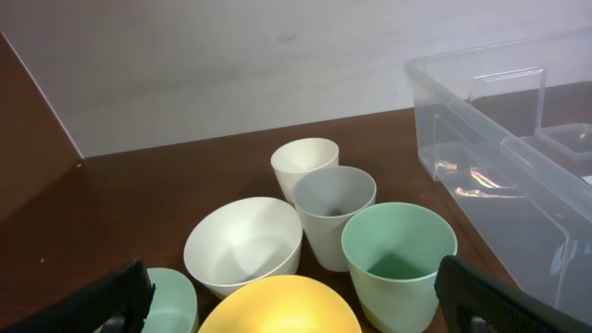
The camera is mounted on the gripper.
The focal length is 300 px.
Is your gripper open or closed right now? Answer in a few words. It is open.
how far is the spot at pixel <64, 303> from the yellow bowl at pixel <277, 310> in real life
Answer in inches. Around 8.0 inches.
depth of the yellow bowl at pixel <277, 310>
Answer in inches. Around 9.7 inches.
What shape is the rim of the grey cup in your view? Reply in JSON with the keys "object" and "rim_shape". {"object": "grey cup", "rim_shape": "round"}
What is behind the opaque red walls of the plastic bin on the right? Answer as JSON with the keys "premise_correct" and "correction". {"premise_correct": false, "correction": "The plastic bin on the right is clear and see-through, not opaque red."}
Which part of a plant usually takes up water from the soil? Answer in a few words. The roots.
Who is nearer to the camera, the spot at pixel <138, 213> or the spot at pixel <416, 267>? The spot at pixel <416, 267>.
